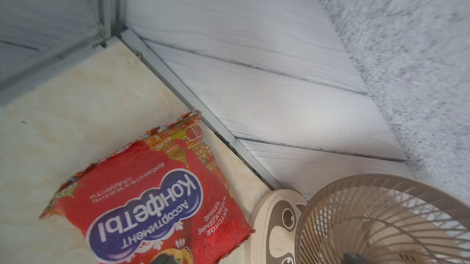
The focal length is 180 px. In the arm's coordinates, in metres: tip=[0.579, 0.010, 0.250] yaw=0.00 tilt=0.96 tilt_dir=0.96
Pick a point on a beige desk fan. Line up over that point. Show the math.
Beige desk fan: pixel (392, 245)
Where the gripper would land: (162, 224)
Gap right in the image ≈ 0.229 m
Gap up in the image ≈ -0.025 m
Image right, in the arm's axes = (cos(yaw), sin(yaw)) = (cos(0.00), sin(0.00)) = (1.000, 0.000)
Image up, in the arm's axes = (-sin(yaw), cos(yaw)) = (0.000, 1.000)
Move = gap right × image right + gap up × image up = 0.229 × (1.000, 0.000) + (-0.025) × (0.000, 1.000) = (0.229, -0.025) m
New position = tip + move = (0.579, 0.010) + (0.229, -0.025) = (0.808, -0.015) m
Length of the move = √(0.229² + (-0.025)²) = 0.230 m
Lined up to begin with (within 0.02 m)? 0.230 ≥ 0.02, so no
